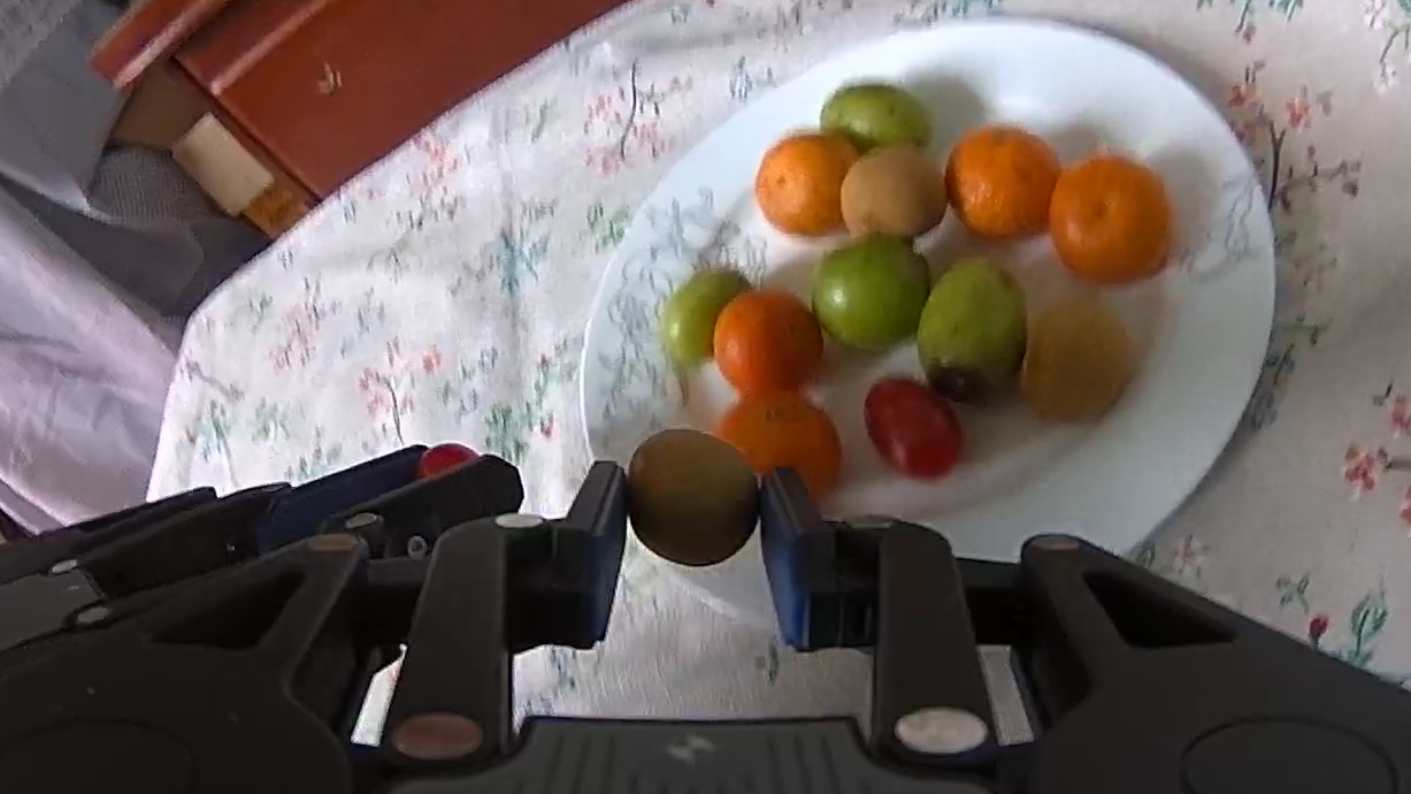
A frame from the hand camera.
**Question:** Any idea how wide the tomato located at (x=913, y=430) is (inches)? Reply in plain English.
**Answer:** The span of the tomato located at (x=913, y=430) from edge to edge is 0.8 inches.

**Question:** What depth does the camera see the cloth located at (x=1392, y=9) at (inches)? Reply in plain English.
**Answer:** The cloth located at (x=1392, y=9) has a depth from the camera of 7.1 inches.

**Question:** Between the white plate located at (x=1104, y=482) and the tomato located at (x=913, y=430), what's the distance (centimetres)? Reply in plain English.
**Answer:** From the white plate located at (x=1104, y=482) to the tomato located at (x=913, y=430) it is 4.8 centimetres.

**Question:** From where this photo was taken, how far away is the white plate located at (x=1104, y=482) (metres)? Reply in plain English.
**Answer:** The white plate located at (x=1104, y=482) lies at roughly 0.174 metres from the camera.

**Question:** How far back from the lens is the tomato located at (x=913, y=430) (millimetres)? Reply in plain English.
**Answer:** From the viewpoint of this photo, the tomato located at (x=913, y=430) is 197 millimetres away.

